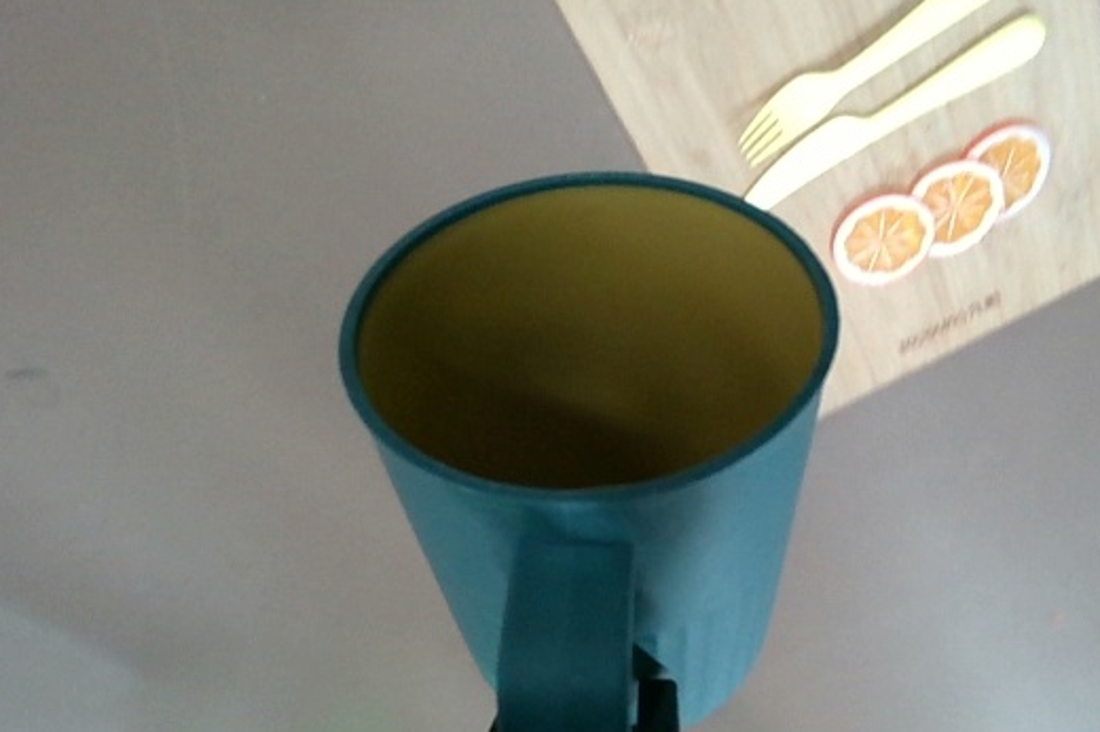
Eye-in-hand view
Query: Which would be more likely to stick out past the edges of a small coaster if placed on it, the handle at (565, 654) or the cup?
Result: The cup
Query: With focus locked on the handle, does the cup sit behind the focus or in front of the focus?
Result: Behind the focus
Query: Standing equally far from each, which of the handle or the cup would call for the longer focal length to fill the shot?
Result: The handle
